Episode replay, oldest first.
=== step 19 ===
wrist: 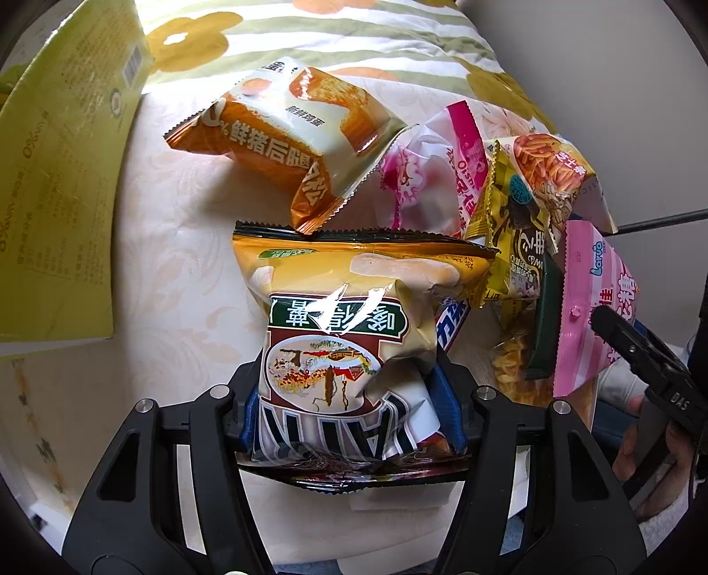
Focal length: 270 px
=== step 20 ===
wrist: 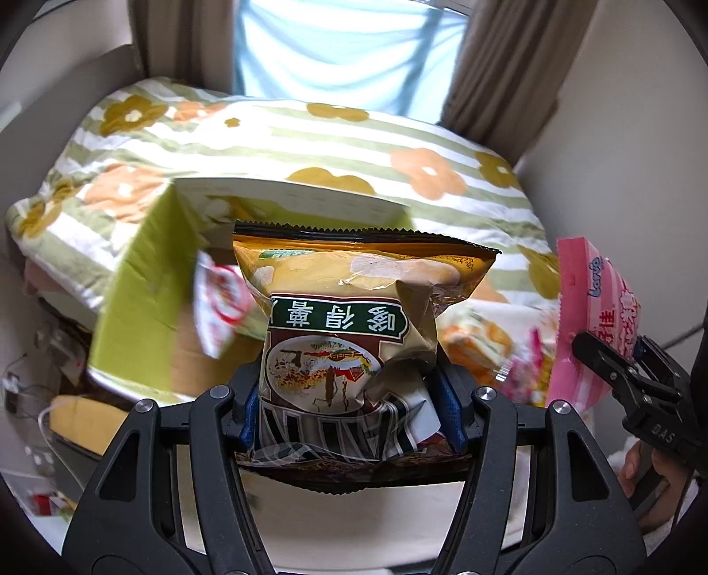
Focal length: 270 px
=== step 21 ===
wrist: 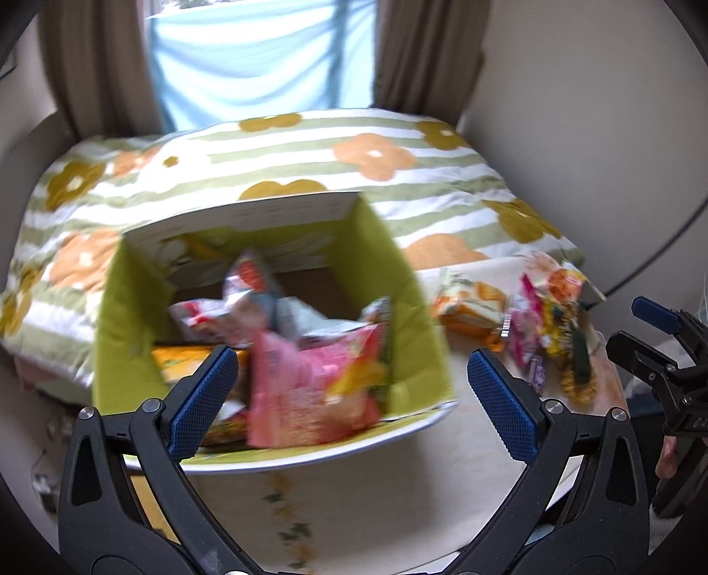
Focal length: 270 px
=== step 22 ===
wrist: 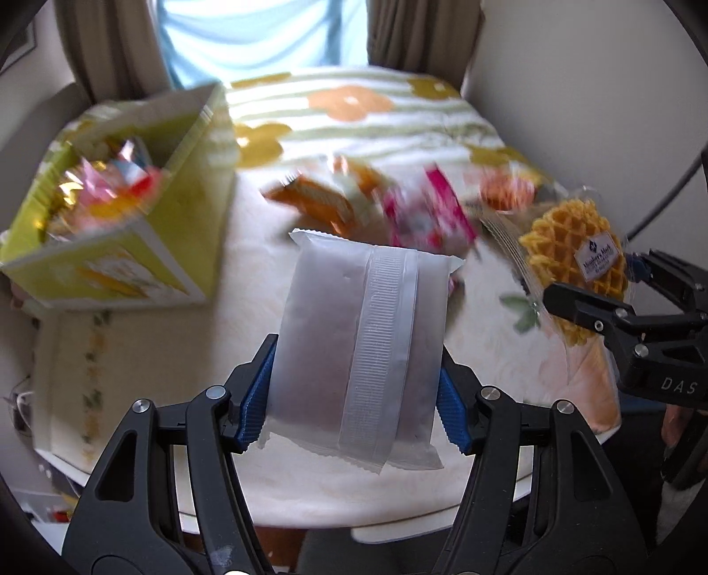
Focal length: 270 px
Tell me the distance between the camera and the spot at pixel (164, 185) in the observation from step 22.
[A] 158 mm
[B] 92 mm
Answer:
[A]
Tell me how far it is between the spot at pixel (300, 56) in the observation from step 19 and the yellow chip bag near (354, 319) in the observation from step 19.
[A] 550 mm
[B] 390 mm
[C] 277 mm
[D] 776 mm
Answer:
[A]
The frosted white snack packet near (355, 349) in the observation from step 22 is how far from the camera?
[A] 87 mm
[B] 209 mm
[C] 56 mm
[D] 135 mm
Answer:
[A]
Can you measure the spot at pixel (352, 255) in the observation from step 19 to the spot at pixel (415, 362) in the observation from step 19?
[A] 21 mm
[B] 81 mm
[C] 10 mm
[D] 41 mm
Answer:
[D]
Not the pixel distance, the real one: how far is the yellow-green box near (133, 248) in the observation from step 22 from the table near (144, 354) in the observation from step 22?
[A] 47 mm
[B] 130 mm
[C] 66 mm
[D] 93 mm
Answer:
[B]
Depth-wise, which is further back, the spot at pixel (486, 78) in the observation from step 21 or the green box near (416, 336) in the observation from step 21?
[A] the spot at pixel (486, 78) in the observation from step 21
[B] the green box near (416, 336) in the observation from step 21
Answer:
[A]
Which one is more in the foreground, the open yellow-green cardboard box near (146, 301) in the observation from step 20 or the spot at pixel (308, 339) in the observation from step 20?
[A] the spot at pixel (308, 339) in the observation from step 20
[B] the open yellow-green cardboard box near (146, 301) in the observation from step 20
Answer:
[A]
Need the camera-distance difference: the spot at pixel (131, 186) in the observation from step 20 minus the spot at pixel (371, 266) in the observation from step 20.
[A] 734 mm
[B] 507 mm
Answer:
[B]
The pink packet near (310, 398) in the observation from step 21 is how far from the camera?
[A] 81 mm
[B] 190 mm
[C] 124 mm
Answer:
[B]
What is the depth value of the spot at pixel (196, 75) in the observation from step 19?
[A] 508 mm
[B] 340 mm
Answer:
[B]
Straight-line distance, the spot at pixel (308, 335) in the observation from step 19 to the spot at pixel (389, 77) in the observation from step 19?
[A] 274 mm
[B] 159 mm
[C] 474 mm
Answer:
[C]
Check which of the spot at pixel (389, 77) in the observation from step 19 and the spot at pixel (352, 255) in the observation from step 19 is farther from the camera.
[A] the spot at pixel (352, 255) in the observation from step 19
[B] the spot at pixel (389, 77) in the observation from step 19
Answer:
[B]
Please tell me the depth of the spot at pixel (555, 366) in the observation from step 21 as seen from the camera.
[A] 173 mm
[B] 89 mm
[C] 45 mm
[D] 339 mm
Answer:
[D]
